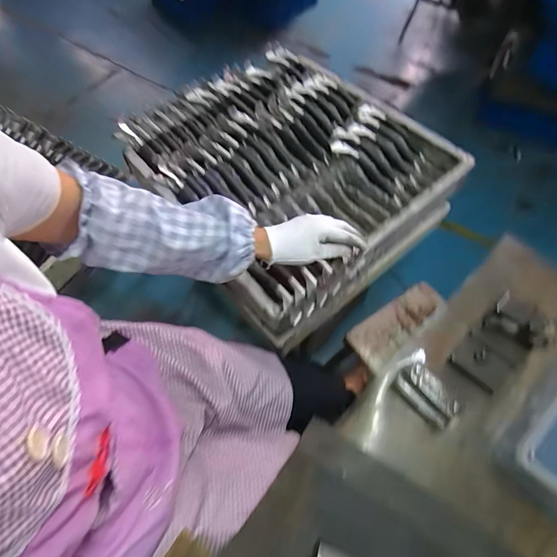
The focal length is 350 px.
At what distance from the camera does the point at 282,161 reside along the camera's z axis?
0.797 m

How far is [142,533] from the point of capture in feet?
1.201

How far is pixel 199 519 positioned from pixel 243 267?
1.005 feet

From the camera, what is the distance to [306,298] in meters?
0.587

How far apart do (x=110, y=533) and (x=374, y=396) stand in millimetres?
326

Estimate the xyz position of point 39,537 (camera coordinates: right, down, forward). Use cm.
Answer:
(-16.0, 17.3, 23.2)

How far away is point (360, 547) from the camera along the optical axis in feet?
1.286

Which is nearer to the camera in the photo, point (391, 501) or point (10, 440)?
point (10, 440)

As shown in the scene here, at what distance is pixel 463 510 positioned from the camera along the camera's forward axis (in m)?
0.393

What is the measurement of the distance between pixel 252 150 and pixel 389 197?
0.316 m

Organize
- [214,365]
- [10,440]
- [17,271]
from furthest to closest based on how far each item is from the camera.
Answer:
[214,365] → [17,271] → [10,440]

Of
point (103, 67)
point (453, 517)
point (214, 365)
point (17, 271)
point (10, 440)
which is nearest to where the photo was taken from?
point (10, 440)

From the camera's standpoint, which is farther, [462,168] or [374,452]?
[462,168]

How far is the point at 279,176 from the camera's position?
0.782m

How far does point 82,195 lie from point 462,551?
0.563 m

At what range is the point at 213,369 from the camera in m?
0.535

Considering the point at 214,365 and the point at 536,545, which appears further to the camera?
the point at 214,365

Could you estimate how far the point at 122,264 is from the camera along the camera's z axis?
1.435ft

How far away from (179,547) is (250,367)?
25.5 cm

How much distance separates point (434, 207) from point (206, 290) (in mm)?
804

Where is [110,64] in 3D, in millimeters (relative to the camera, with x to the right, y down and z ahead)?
(-1072, -1360, 2199)

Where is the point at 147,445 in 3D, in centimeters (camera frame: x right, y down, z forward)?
(-14.9, 18.9, 39.8)

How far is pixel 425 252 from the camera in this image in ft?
4.404
